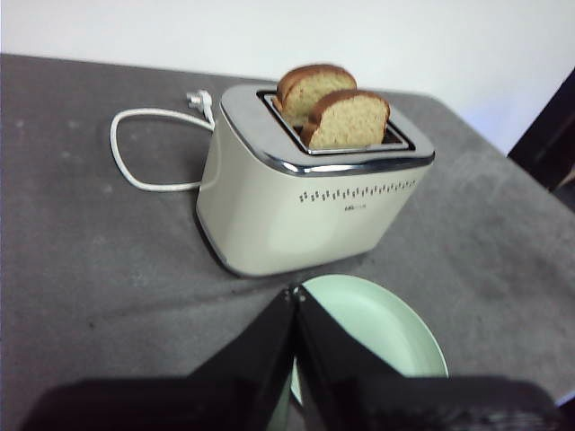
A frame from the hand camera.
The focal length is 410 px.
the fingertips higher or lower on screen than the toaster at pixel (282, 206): lower
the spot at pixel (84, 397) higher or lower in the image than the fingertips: lower
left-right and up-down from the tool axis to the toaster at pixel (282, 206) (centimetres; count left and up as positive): [1.1, -6.0]
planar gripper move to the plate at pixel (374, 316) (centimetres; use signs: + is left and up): [-9.8, -21.8]
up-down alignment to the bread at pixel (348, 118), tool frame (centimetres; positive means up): 1.8
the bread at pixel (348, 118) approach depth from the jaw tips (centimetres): 31.9
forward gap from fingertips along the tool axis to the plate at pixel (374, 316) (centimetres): 30.9
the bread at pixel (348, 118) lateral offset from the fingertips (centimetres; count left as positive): -5.6
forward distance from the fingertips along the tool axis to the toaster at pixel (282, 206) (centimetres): 26.2
